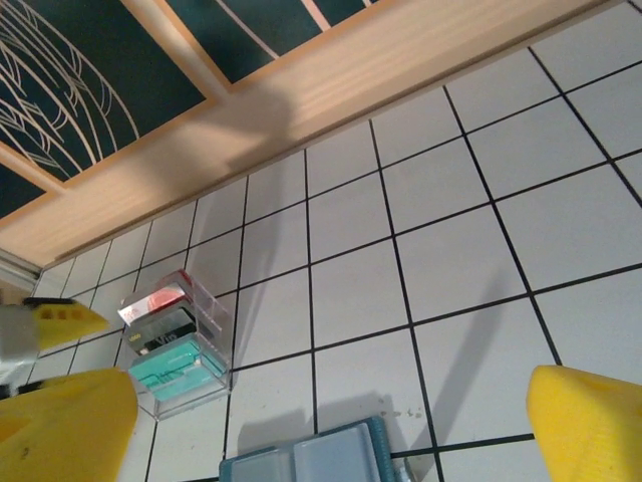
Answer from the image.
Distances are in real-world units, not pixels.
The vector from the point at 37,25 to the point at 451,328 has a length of 56.3 cm.
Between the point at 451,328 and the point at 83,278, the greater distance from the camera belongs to the point at 83,278.
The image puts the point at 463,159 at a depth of 41.7 cm.
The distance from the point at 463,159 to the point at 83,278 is 63.9 cm.
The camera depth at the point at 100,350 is 55.1 cm.
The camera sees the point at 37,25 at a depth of 45.9 cm.
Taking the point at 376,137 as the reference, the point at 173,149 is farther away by 10.2 cm.
